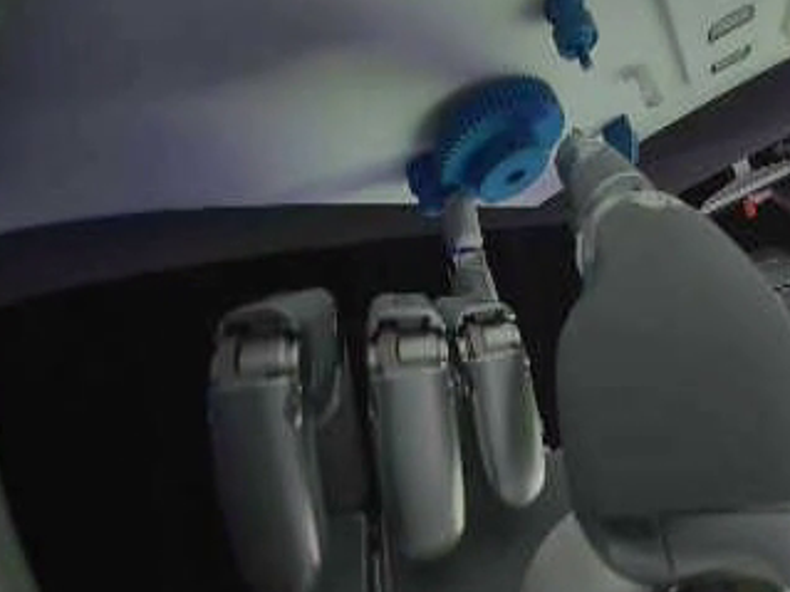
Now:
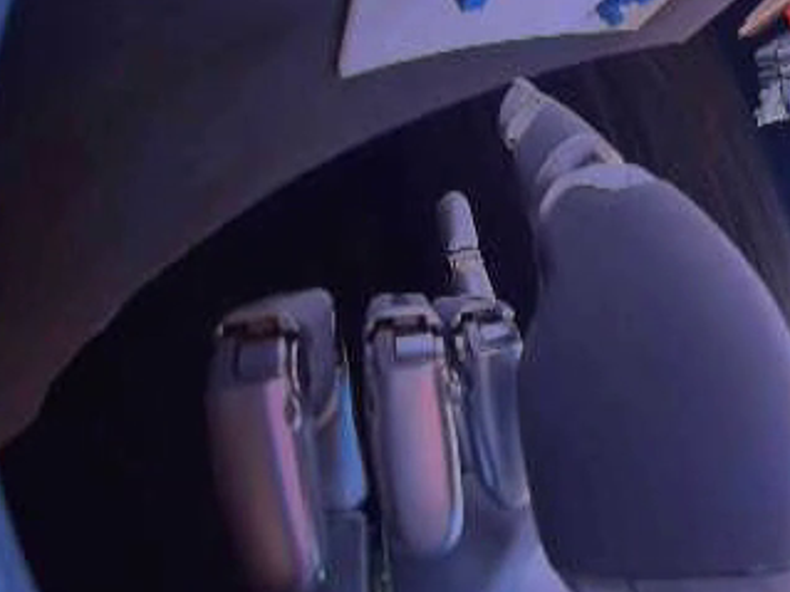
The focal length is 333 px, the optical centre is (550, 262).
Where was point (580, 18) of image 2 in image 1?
[377, 185]
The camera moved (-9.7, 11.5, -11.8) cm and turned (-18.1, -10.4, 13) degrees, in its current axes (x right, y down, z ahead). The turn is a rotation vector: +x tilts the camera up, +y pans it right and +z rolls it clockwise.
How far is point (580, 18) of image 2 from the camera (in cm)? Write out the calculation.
Same point in image 1: (377, 185)
Lens distortion: too large to triangulate
Depth by eye ≈ 27.2 cm
